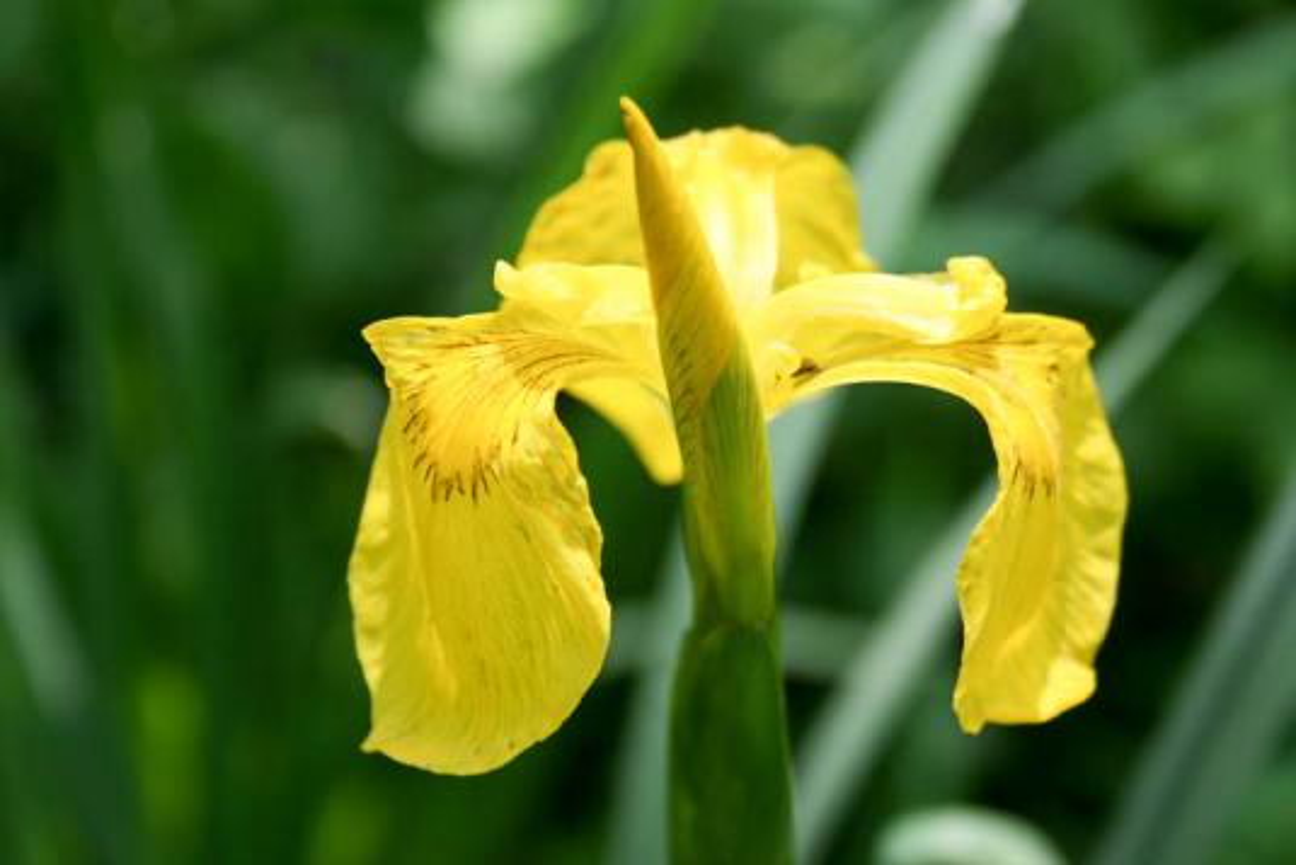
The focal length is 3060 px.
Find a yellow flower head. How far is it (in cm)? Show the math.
Position in the image: (800, 330)
Endpoints: (364, 505), (1091, 374)
Span in pixels = sqrt((1091 - 364)^2 + (505 - 374)^2) = 739 px
True span: about 8.1 cm
Depth = focal length * true span / span in pixels = 3060 * 8.1 / 739 = 33.5 cm
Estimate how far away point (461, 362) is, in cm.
33.5
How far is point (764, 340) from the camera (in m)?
0.35
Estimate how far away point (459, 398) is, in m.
0.34
